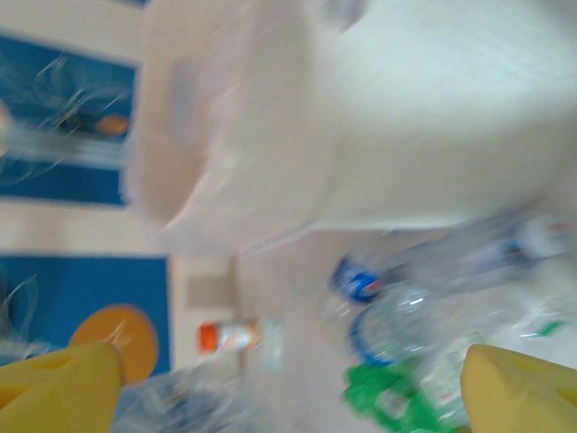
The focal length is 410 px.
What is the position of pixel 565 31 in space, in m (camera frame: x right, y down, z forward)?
(0.208, -0.139, 0.305)

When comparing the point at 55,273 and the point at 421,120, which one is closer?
the point at 421,120

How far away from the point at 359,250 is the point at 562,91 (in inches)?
9.74

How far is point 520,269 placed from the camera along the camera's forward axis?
31.8 cm

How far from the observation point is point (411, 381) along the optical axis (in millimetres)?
405

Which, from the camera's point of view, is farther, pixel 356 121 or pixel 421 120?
pixel 421 120

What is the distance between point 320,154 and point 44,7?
59.0 cm

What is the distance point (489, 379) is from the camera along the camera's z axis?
83 mm

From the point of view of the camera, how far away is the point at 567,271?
0.29m

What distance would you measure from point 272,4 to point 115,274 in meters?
0.78

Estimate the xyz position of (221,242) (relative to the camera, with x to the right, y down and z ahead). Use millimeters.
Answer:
(-36, 14, 220)

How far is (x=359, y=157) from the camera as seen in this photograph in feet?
0.70

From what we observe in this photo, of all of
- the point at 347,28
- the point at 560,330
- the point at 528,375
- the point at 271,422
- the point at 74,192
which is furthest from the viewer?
the point at 74,192

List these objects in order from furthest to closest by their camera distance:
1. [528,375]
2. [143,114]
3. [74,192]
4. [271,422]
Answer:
[74,192] > [271,422] > [143,114] > [528,375]

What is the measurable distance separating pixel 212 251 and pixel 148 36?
246 millimetres

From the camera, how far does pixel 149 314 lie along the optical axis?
2.711ft

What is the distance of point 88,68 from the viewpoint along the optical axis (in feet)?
2.26

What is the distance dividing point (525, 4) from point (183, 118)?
28.2cm

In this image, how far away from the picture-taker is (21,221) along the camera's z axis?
2.532 ft

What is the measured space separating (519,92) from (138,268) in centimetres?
77.5

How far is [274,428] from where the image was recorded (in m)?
0.70

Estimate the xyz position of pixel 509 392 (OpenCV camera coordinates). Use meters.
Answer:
(0.042, 0.033, 0.076)

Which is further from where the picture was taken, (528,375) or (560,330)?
(560,330)
